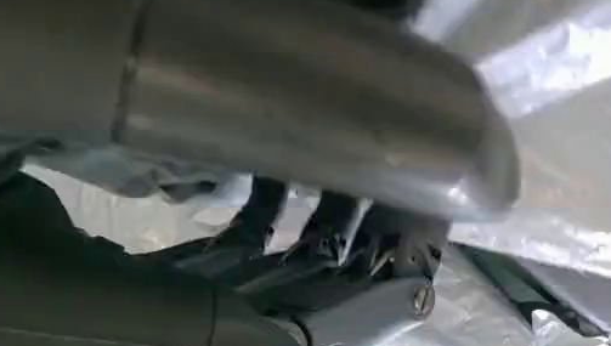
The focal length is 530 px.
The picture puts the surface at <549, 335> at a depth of 287 mm.
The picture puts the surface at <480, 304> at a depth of 267 mm.
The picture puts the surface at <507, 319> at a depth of 274 mm.
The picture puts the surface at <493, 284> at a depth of 271 mm.
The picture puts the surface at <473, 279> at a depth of 264 mm.
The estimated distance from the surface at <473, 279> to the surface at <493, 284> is 16 mm.
